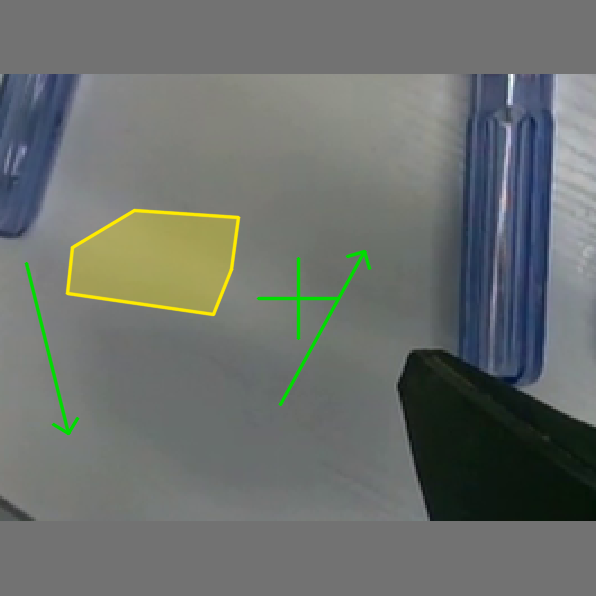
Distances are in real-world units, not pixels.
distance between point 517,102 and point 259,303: 9 centimeters
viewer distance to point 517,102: 22 centimeters
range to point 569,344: 24 centimeters
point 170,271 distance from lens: 26 centimeters
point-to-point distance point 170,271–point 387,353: 6 centimeters
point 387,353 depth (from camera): 25 centimeters
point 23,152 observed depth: 25 centimeters
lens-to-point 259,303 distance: 25 centimeters
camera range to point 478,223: 23 centimeters
